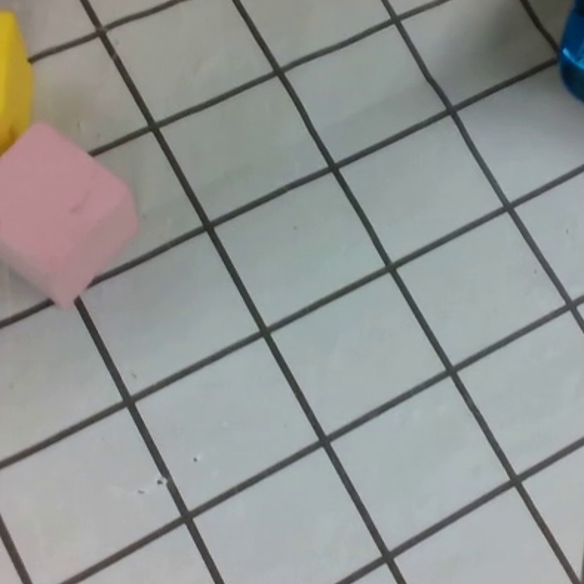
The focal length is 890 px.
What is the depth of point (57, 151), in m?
0.260
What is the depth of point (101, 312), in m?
0.285
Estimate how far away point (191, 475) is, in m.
0.275
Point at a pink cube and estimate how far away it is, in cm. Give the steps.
Position in the image: (52, 211)
Edge pixels: (9, 262), (95, 160)
Size in pixels = √((95 - 9)² + (262 - 160)²) = 133 px
Actual size ≈ 3.9 cm
Depth = focal length · actual size / size in pixels = 890 · 3.9 / 133 = 26.1 cm
